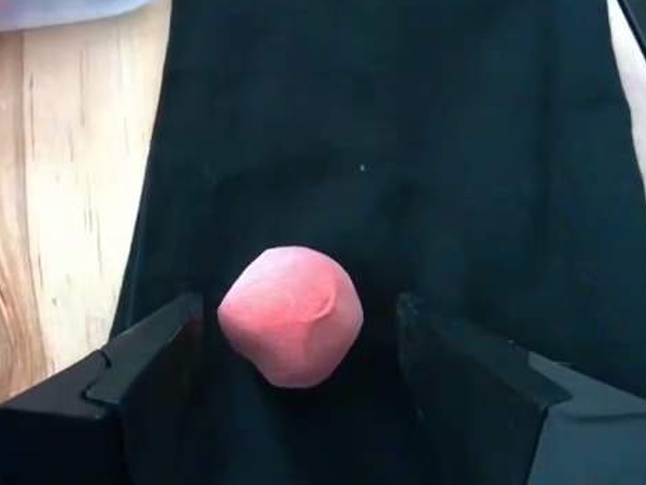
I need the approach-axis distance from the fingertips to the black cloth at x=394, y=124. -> 4.6 cm
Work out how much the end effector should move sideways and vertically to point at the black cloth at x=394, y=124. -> Right 2.9 cm, up 4.1 cm
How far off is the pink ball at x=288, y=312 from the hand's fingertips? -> 1.2 cm
